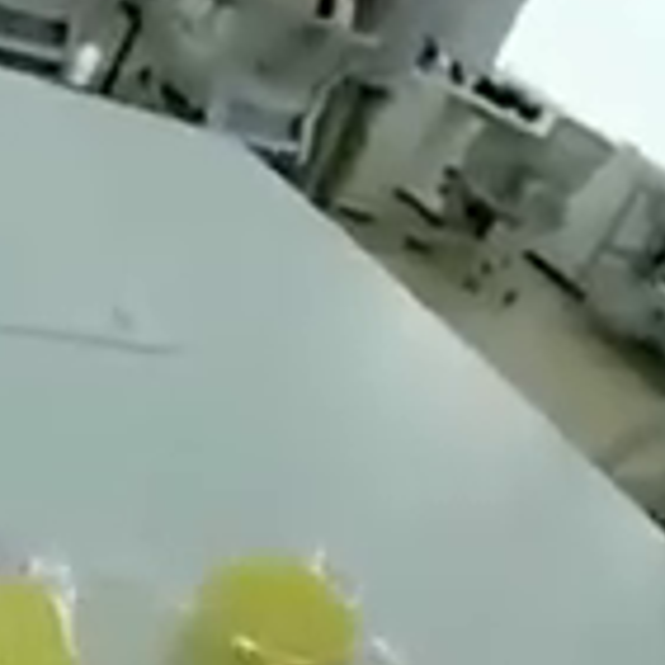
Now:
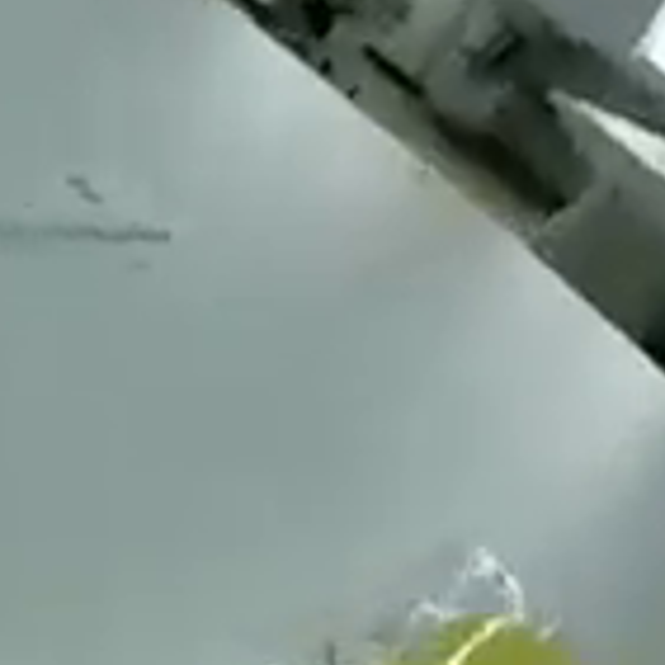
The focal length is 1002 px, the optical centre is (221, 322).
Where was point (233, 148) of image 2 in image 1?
[260, 304]
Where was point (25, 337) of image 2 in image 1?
[47, 391]
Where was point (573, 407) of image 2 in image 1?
[503, 502]
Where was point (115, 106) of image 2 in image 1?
[168, 269]
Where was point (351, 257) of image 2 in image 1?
[333, 383]
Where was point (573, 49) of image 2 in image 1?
out of view
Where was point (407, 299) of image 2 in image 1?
[373, 415]
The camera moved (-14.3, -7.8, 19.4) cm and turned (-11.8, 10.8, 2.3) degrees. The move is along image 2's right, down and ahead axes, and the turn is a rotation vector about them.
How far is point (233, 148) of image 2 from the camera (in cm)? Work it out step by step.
Match in image 1: (260, 304)
Lens distortion: small
Without the rotation = (260, 304) rotated by (11.8, -10.8, -2.3) degrees = (63, 94)
Shift in x = 63 - 233 = -170 px
Pixels from centre = 63 - 221 = -158 px
Depth = (focal length * move right - pixels from centre * move ahead) / shift = (1002 * (-14.3) - (-158) * 19.4) / (-170) = (-14328.6 - (-3065.2)) / (-170) = -11263.4 / (-170) = 66.3 cm
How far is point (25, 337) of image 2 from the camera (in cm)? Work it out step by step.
Match in image 1: (47, 391)
Lens distortion: small
Without the rotation = (47, 391) rotated by (11.8, -10.8, -2.3) degrees = (-160, 193)
Shift in x = -160 - 25 = -185 px
Pixels from centre = -160 - 221 = -381 px
Depth = (focal length * move right - pixels from centre * move ahead) / shift = (1002 * (-14.3) - (-381) * 19.4) / (-185) = (-14328.6 - (-7391.4)) / (-185) = -6937.2 / (-185) = 37.5 cm
